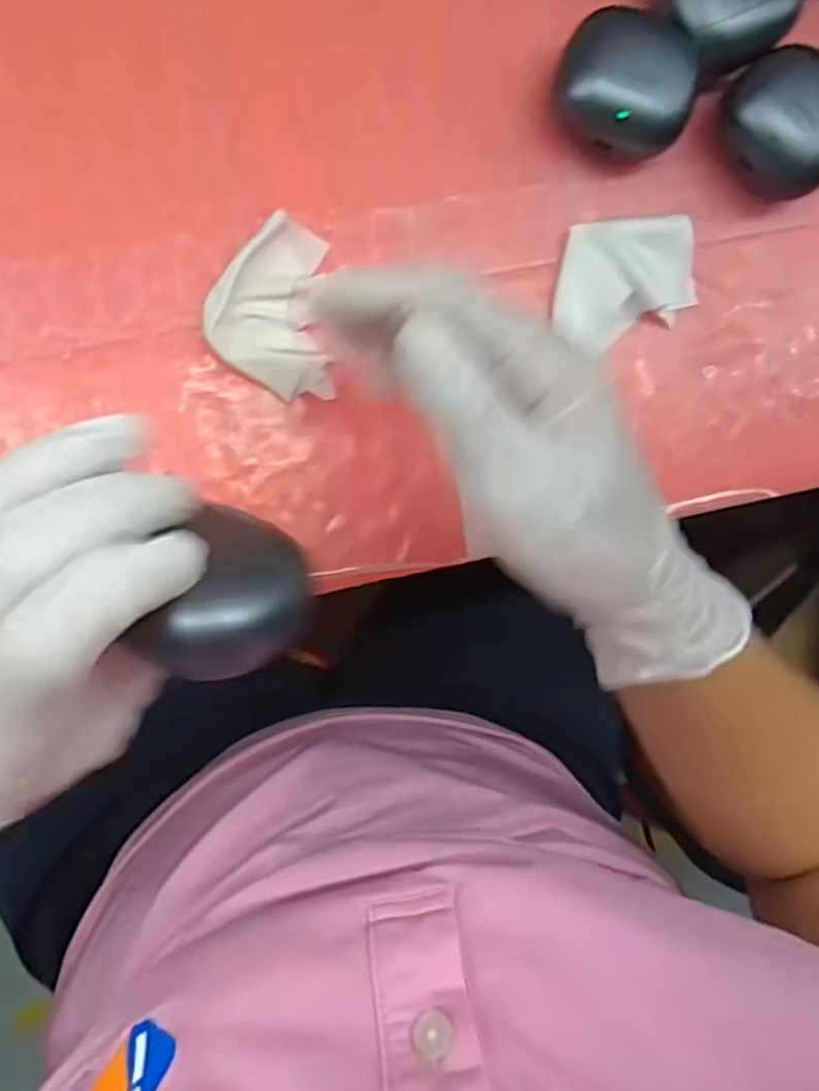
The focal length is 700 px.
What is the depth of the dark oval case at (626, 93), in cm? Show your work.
Edges: (625, 6), (625, 163)
Real size ≈ 6.5 cm
Size in pixels = 163 - 6 = 157 px
Distance = focal length · real size / size in pixels = 700 · 6.5 / 157 = 29.0 cm
